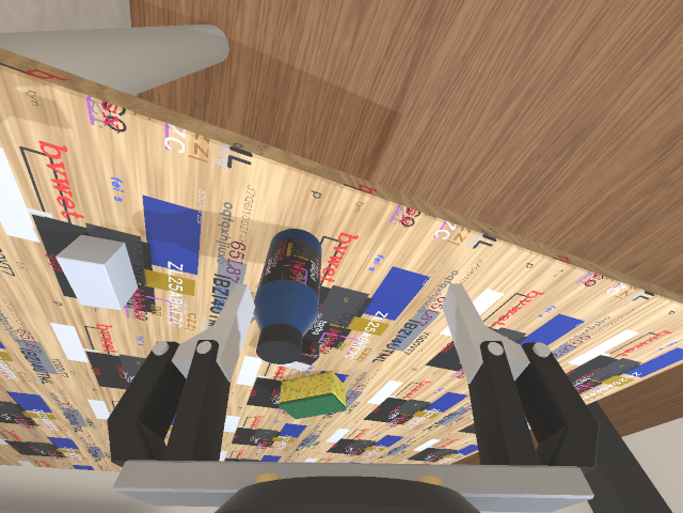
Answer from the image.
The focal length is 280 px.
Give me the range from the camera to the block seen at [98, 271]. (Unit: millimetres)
That's 239 millimetres.
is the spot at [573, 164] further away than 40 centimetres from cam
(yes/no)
Yes.
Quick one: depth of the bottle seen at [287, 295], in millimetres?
Roughly 194 millimetres.
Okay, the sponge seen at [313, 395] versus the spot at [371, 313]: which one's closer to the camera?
The spot at [371, 313] is in front.
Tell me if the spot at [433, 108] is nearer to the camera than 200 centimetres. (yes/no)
Yes.
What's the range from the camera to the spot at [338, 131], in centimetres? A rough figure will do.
Estimated at 98 centimetres.
